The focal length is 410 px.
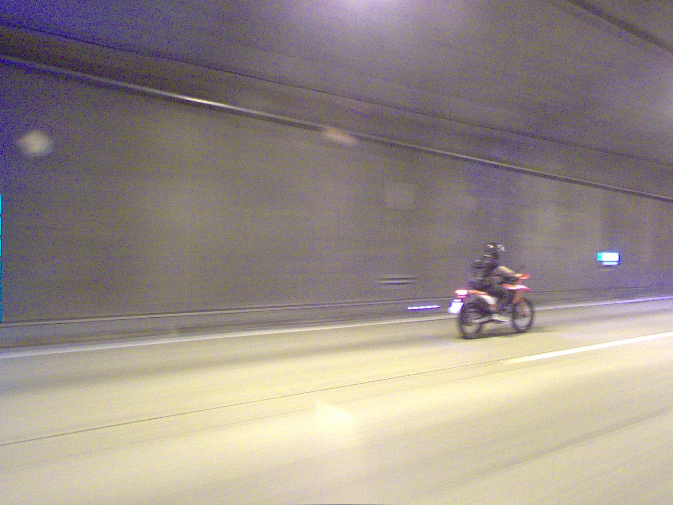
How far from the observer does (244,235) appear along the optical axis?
30.6ft

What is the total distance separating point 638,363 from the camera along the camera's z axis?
19.2 feet

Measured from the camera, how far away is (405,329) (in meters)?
6.81

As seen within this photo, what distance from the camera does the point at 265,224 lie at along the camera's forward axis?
9585mm

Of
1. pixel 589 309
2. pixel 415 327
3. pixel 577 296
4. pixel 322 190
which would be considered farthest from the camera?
pixel 577 296

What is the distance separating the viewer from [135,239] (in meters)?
8.27

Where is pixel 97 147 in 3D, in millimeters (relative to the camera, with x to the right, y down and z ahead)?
(-4478, -1888, 7896)

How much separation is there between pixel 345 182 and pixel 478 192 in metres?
4.95

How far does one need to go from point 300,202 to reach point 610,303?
10246 mm

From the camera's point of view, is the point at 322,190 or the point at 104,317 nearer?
the point at 104,317

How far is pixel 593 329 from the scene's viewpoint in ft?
27.7

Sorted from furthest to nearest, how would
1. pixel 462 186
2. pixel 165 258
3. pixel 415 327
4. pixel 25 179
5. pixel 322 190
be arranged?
1. pixel 462 186
2. pixel 322 190
3. pixel 165 258
4. pixel 25 179
5. pixel 415 327

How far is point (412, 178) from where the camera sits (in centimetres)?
1170

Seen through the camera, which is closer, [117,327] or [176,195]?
[117,327]

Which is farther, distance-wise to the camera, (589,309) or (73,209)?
(589,309)

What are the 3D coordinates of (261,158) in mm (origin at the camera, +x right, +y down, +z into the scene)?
(-1710, -2067, 9519)

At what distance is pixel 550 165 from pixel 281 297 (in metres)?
11.2

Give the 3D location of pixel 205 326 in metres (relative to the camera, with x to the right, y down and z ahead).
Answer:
(-2.49, 1.36, 7.91)

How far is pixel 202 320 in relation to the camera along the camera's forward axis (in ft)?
27.6

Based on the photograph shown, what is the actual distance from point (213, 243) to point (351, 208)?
141 inches

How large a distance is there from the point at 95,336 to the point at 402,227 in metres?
7.70

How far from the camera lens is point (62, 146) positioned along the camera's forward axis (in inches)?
301

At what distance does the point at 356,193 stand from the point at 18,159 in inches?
274
